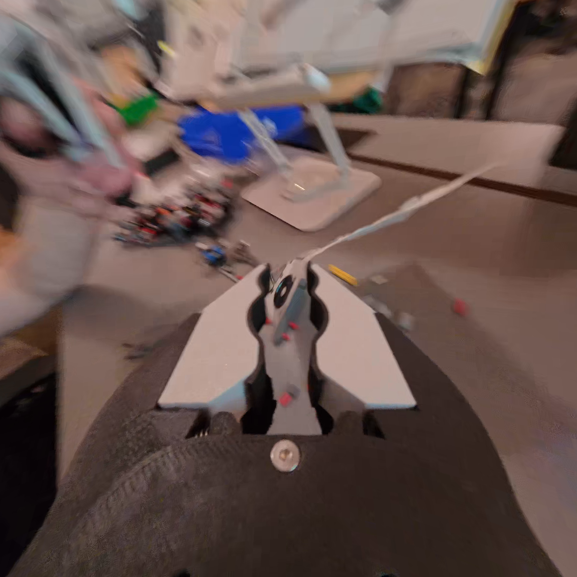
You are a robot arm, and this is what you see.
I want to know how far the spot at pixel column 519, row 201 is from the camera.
Maybe 11.5 inches.

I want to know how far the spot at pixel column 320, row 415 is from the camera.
Maybe 8.2 inches.

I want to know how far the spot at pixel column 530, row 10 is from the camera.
Maybe 46.7 inches.

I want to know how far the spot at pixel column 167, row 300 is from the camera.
Maybe 14.4 inches.

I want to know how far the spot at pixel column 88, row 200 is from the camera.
Maybe 10.4 inches.

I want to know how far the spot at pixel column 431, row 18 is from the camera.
Maybe 7.6 inches.

